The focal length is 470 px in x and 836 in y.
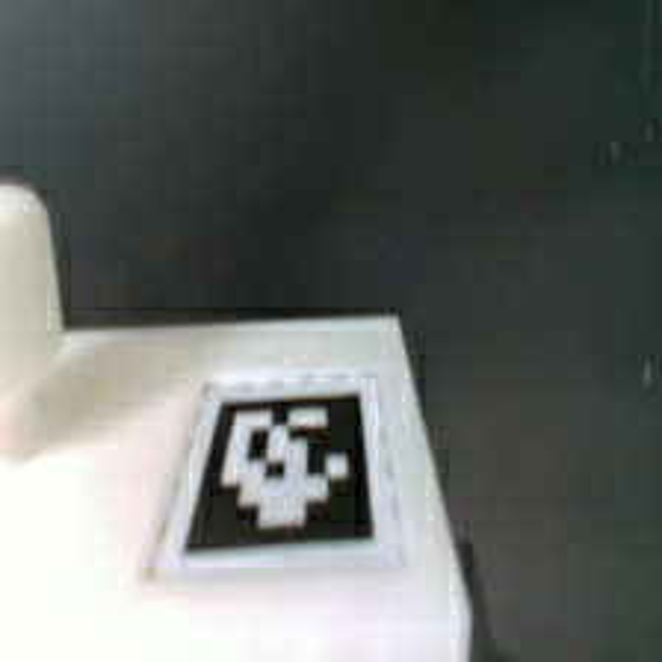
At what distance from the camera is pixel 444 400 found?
0.14 metres

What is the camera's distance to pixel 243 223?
127 mm

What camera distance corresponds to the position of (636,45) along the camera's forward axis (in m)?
0.12

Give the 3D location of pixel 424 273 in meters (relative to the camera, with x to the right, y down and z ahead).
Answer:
(0.025, -0.008, 0.132)

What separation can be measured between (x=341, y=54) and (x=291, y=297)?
0.128ft

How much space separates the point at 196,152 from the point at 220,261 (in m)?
0.02

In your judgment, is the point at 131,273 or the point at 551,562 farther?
the point at 551,562

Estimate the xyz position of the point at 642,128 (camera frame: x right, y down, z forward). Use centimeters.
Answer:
(8.4, -3.0, 12.8)

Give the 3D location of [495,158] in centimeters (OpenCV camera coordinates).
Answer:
(4.3, -2.6, 12.8)

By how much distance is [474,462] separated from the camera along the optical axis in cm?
14.2

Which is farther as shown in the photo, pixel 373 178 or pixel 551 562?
pixel 551 562

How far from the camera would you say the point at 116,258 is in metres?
0.13

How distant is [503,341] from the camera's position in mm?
136

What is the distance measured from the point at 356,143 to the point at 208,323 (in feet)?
0.16

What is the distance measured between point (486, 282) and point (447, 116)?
0.094 feet

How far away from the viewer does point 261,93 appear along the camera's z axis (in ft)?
0.40

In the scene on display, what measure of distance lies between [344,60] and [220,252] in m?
0.04

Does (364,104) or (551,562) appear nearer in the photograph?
(364,104)

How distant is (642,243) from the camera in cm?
13.3

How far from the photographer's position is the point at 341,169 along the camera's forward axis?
12.6 cm
